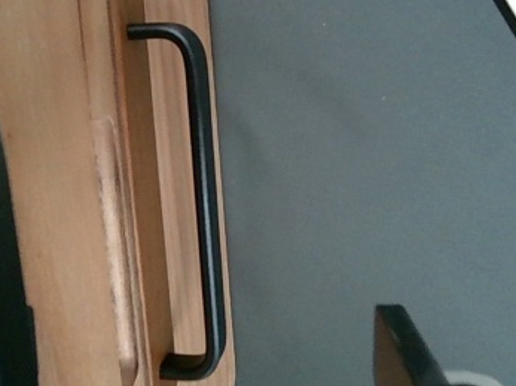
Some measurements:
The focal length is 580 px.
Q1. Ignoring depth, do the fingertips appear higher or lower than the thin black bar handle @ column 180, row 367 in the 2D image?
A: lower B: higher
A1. B: higher

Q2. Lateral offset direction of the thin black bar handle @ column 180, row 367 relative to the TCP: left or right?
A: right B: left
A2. B: left

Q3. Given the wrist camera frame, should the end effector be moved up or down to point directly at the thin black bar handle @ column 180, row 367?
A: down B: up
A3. A: down

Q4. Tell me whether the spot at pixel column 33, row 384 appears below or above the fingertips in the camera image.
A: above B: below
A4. B: below

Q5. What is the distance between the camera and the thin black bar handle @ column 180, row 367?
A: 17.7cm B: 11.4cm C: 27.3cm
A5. C: 27.3cm

